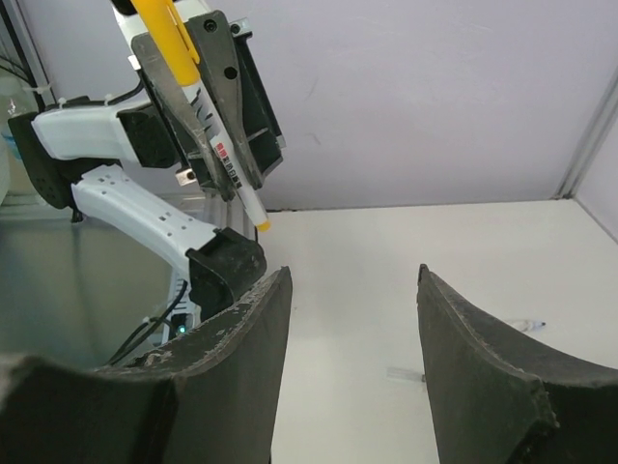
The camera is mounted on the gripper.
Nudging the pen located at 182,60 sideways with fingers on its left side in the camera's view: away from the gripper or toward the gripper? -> toward the gripper
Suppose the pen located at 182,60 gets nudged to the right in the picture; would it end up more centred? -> yes
